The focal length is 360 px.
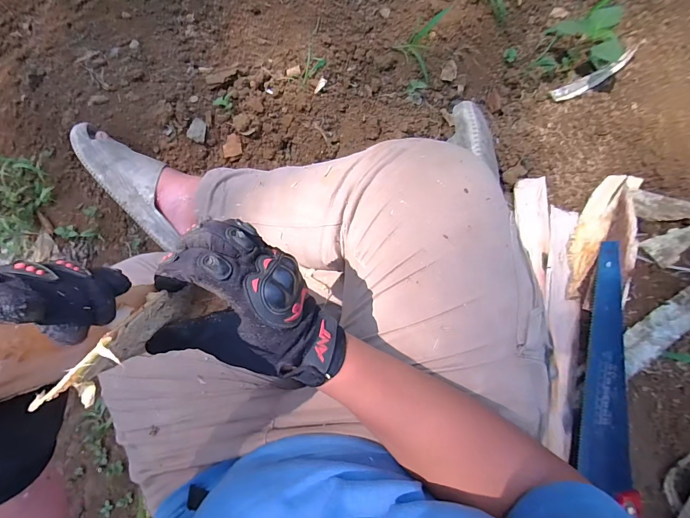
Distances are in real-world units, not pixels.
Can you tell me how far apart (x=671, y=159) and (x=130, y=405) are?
87.2 cm

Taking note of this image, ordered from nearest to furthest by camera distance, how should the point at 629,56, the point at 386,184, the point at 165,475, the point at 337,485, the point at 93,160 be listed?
the point at 337,485
the point at 386,184
the point at 165,475
the point at 93,160
the point at 629,56

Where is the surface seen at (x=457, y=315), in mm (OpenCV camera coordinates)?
(114, 57, 371)

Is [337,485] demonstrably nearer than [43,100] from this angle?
Yes

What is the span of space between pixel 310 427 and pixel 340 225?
23.7cm

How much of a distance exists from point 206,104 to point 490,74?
1.773 ft

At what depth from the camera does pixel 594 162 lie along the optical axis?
2.036 ft

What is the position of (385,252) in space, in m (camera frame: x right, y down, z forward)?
(0.044, -0.008, 0.404)

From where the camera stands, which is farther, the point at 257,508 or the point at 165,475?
the point at 165,475

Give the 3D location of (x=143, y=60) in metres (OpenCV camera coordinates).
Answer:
(-0.390, -0.384, 0.679)

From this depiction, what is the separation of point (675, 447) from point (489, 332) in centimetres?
34.2

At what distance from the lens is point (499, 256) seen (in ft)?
1.248

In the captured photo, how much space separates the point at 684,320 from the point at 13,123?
47.96 inches

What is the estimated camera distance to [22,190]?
2.395ft

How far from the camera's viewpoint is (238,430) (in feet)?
1.439

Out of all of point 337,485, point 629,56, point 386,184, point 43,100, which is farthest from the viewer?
point 43,100

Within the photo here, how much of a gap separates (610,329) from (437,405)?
31.9 cm

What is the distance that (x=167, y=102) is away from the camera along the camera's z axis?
650 millimetres

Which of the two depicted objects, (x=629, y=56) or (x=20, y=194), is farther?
(x=20, y=194)

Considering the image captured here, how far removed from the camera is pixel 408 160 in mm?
400

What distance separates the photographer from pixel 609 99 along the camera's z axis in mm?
647

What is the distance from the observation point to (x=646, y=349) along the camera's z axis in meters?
0.494

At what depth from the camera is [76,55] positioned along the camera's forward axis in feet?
2.225
